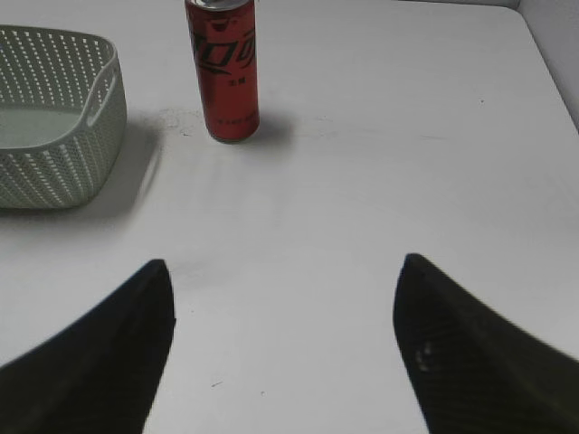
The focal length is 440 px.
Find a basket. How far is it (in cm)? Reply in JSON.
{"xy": [63, 106], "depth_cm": 45.4}
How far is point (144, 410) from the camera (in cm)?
9.8
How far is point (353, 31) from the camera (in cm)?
56.3
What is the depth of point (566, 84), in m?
0.49
